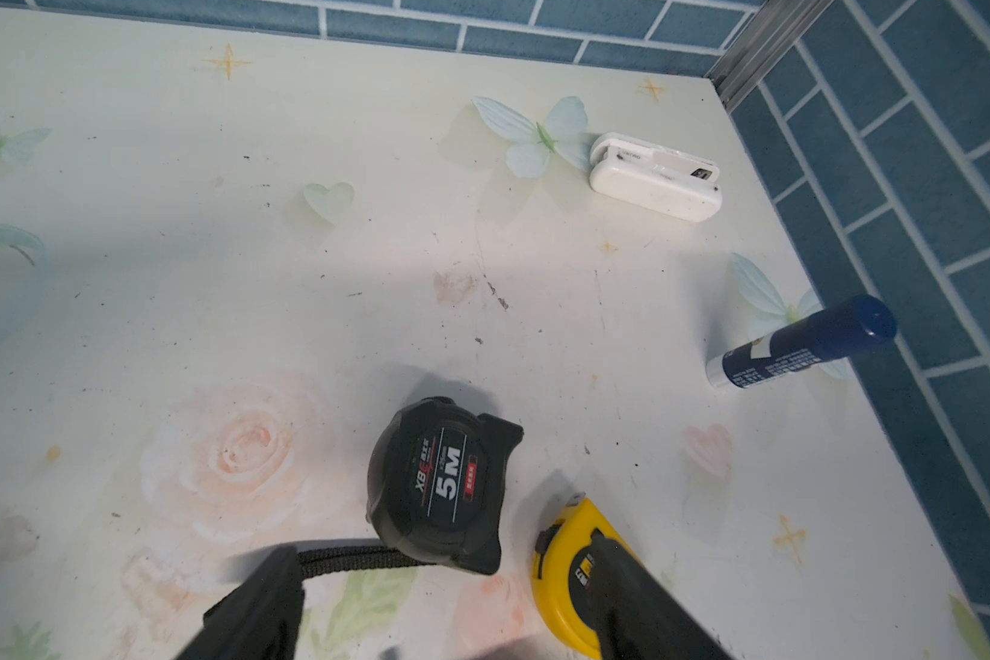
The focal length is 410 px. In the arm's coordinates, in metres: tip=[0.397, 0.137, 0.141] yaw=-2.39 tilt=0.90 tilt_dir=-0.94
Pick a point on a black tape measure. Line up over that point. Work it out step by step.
Black tape measure: pixel (439, 484)
Where the gripper would land: (404, 544)
Offset right in the picture ≈ 0.015 m
Offset up in the picture ≈ 0.024 m
Picture right, in the arm's axes = (cos(yaw), sin(yaw)) = (cos(-2.39), sin(-2.39)) = (-0.731, -0.683)
Picture up, in the arm's axes = (-sin(yaw), cos(yaw)) = (0.683, -0.731)
Move = offset right × picture right + offset up × picture up = 0.015 × (-0.731, -0.683) + 0.024 × (0.683, -0.731) = (0.005, -0.028) m
Target = tip + move = (0.397, 0.137) + (0.005, -0.028) = (0.402, 0.109) m
Distance to move = √(0.005² + (-0.028)²) = 0.028 m
Lined up to begin with (within 0.02 m)? 0.028 ≥ 0.02, so no
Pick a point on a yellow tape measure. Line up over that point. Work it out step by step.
Yellow tape measure: pixel (561, 583)
Where the gripper would land: (404, 544)
Offset right in the picture ≈ 0.078 m
Offset up in the picture ≈ -0.015 m
Picture right, in the arm's axes = (cos(yaw), sin(yaw)) = (cos(-2.39), sin(-2.39)) = (-0.731, -0.683)
Picture up, in the arm's axes = (-sin(yaw), cos(yaw)) = (0.683, -0.731)
Move = offset right × picture right + offset up × picture up = 0.078 × (-0.731, -0.683) + (-0.015) × (0.683, -0.731) = (-0.067, -0.042) m
Target = tip + move = (0.397, 0.137) + (-0.067, -0.042) = (0.330, 0.095) m
Distance to move = √((-0.067)² + (-0.042)²) = 0.079 m
Lined up to begin with (within 0.02 m)? 0.079 ≥ 0.02, so no
